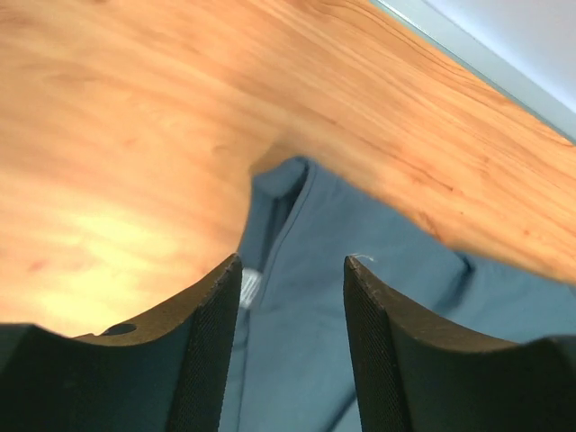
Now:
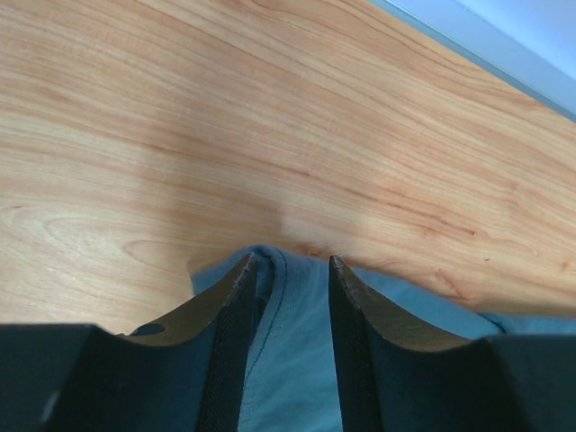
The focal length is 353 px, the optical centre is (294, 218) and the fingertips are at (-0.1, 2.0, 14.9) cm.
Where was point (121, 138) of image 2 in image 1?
[222, 79]
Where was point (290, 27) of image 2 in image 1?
[334, 25]
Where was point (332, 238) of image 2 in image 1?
[347, 170]
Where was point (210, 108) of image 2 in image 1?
[277, 69]
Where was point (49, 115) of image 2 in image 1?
[184, 59]
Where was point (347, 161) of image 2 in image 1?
[363, 119]
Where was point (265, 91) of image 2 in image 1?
[314, 64]
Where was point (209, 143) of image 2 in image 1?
[274, 91]
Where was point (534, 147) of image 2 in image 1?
[504, 133]
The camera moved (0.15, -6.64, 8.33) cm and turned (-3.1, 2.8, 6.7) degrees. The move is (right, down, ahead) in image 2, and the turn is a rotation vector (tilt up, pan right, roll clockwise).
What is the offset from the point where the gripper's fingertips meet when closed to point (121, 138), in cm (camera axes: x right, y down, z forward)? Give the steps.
Match in image 1: (222, 79)
Lens distortion: small
Without the rotation = (222, 79) rotated by (3.1, -2.8, -6.7) degrees = (184, 65)
Shift in y = 65 - 138 = -73 px
Pixels from centre = 65 - 218 = -153 px
Depth = (focal length * move down - pixels from centre * move ahead) / shift = (353 * (-6.64) - (-153) * 8.33) / (-73) = (-2343.92 - (-1274.49)) / (-73) = -1069.43 / (-73) = 14.6 cm
Right of the camera = (x - centre x) * depth / focal length = (121 - 294) * 14.6 / 353 = -7.2 cm
Down from the camera = (y - centre y) * depth / focal length = (138 - 218) * 14.6 / 353 = -3.3 cm
From the fingertips = (right, down, depth) - fingertips = (-7.2, -3.3, 14.6) - (-0.1, 2.0, 14.9) = (-7.1, -5.3, -0.3) cm
Between the fingers? no
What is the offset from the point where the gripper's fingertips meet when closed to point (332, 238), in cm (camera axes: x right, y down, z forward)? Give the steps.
Match in image 1: (347, 170)
Lens distortion: small
Without the rotation = (347, 170) rotated by (3.1, -2.8, -6.7) degrees = (323, 146)
Shift in y = 146 - 238 = -92 px
Pixels from centre = 146 - 218 = -72 px
Depth = (focal length * move down - pixels from centre * move ahead) / shift = (353 * (-6.64) - (-72) * 8.33) / (-92) = (-2343.92 - (-599.76)) / (-92) = -1744.16 / (-92) = 19.0 cm
Right of the camera = (x - centre x) * depth / focal length = (332 - 294) * 19.0 / 353 = 2.0 cm
Down from the camera = (y - centre y) * depth / focal length = (238 - 218) * 19.0 / 353 = 1.1 cm
From the fingertips = (right, down, depth) - fingertips = (2.0, 1.1, 19.0) - (-0.1, 2.0, 14.9) = (2.1, -0.9, 4.1) cm
Between the fingers? no
